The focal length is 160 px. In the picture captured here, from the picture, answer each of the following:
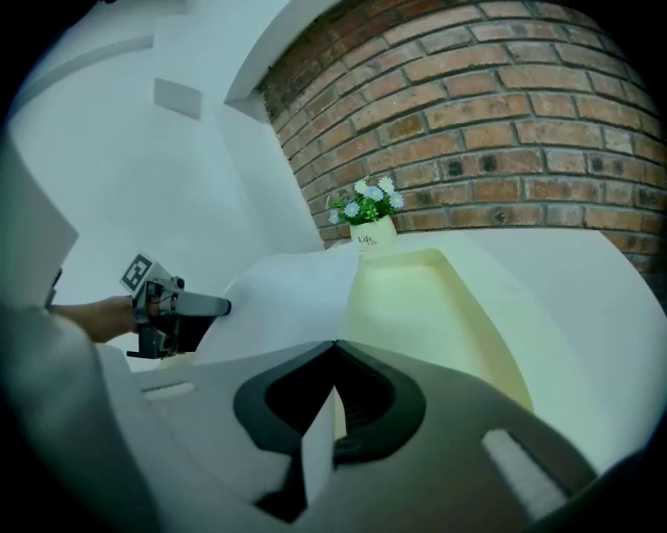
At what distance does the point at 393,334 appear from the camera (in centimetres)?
18.4

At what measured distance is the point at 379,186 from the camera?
1.013 feet

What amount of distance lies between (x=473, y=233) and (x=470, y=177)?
0.128m

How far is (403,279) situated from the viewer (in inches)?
10.43

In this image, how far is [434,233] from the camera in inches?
14.36

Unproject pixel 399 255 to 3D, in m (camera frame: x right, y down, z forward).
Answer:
(0.107, -0.016, 0.254)

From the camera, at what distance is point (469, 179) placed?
0.851ft

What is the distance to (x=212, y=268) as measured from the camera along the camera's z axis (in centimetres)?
46.3

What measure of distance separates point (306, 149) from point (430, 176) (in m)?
0.393

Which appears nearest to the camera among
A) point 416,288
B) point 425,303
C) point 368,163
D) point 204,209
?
point 425,303

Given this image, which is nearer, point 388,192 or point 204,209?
point 388,192

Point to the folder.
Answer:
(295, 301)

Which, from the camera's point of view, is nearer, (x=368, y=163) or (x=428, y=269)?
(x=428, y=269)

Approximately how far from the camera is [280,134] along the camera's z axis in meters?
0.467

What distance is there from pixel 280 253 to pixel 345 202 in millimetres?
308

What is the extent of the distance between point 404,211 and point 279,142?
522mm

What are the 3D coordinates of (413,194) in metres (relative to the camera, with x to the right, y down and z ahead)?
(0.196, -0.181, 0.358)

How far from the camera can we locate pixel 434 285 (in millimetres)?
223
